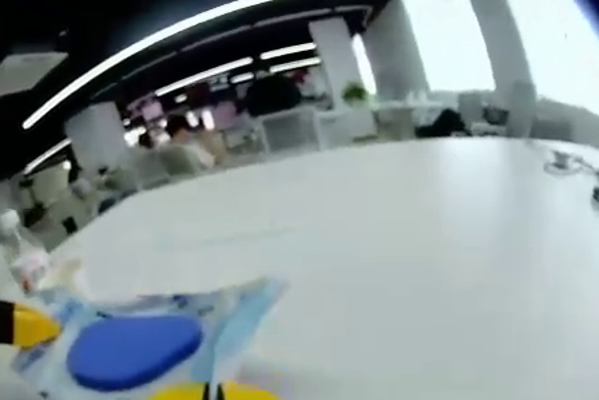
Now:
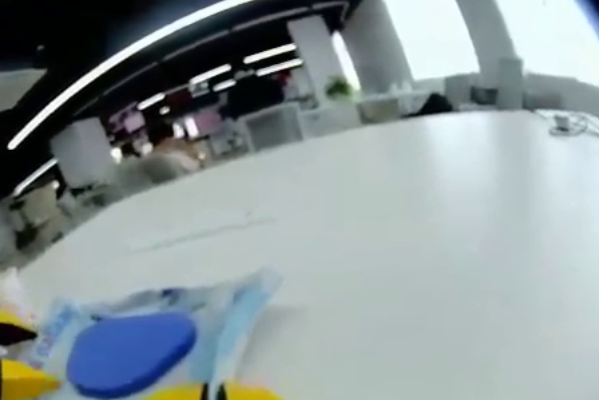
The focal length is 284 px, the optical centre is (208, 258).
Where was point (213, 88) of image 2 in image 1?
[232, 81]
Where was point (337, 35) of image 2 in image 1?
[358, 38]
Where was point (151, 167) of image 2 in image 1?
[167, 156]
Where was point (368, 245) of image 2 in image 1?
[360, 262]
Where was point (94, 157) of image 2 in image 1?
[107, 140]
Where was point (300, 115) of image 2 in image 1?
[316, 119]
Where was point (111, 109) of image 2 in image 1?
[129, 96]
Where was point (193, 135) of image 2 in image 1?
[209, 128]
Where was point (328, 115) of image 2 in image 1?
[343, 120]
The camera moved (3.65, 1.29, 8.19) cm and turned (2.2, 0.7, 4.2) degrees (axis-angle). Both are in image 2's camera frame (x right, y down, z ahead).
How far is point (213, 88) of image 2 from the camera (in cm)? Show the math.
Match in image 1: (232, 81)
Lens distortion: too large to triangulate
Depth by eye ~ 286.3 cm
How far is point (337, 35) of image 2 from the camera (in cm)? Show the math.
Match in image 1: (358, 38)
Lens distortion: too large to triangulate
Depth by eye ~ 379.5 cm
